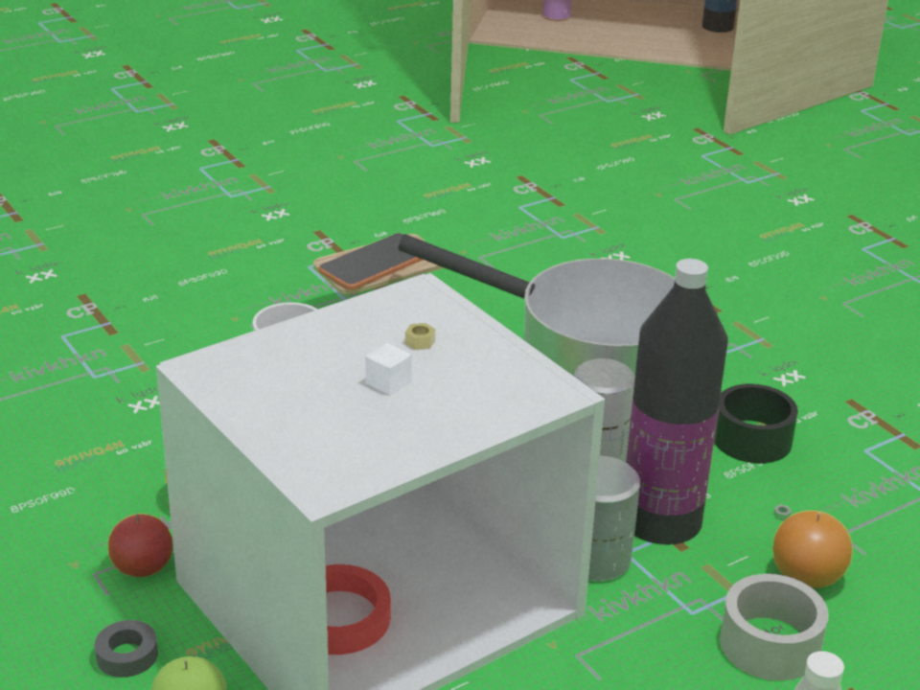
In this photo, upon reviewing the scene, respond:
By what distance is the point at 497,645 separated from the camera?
1.469m

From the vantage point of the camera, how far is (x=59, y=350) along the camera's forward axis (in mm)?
1903

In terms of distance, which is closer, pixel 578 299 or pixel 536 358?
pixel 536 358

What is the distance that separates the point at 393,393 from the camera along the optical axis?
1385 mm

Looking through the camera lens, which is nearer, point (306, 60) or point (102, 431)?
point (102, 431)

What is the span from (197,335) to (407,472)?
0.722 m

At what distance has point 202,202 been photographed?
2.244 meters

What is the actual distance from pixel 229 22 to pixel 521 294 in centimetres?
124.8

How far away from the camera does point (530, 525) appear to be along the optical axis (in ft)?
5.039

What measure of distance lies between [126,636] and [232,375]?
282 millimetres

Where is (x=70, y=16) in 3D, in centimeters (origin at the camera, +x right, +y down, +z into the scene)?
(-72.2, -60.8, 285.6)

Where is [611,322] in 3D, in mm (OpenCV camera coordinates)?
(191, -28, 1940)

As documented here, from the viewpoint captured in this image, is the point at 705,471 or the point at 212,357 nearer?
the point at 212,357

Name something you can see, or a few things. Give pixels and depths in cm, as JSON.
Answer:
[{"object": "cube", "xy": [388, 369], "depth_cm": 136.9}, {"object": "nut", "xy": [420, 336], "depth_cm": 144.1}]

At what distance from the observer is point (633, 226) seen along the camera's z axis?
221.5 centimetres

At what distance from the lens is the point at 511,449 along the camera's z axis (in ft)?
4.993

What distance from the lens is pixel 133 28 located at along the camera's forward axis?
2.815 meters

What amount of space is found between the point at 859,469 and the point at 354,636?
63.7cm
